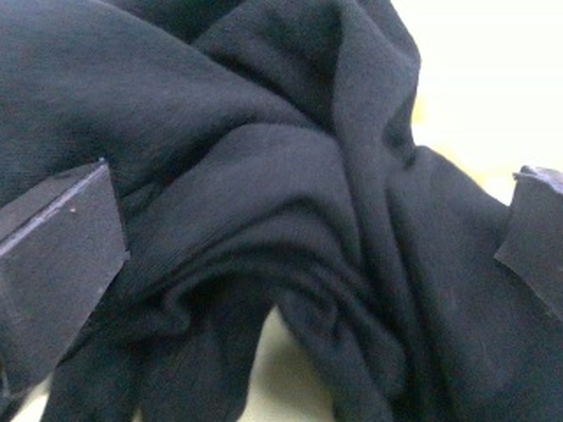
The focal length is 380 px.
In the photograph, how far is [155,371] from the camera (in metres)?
0.098

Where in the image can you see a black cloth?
(266, 176)

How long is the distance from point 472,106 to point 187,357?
6.02 inches

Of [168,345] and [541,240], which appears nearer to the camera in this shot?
[541,240]

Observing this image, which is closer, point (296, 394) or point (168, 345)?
point (168, 345)

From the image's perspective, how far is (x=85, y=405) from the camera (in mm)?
96

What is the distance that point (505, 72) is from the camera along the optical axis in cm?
17.2

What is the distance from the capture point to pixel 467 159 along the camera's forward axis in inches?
6.27

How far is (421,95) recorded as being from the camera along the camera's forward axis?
165 mm

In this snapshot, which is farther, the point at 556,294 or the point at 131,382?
the point at 131,382

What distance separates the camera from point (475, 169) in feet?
0.519

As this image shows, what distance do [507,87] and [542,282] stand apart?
127 millimetres

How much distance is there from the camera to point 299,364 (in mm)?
133

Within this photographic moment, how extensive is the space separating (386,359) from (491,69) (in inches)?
6.00

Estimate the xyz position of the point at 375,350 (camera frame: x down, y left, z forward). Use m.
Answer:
(0.030, -0.020, 0.080)

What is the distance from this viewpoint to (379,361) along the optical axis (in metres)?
0.080

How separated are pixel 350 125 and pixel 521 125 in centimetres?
12.5

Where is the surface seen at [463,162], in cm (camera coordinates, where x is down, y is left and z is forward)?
(-2.0, -7.6, 15.9)
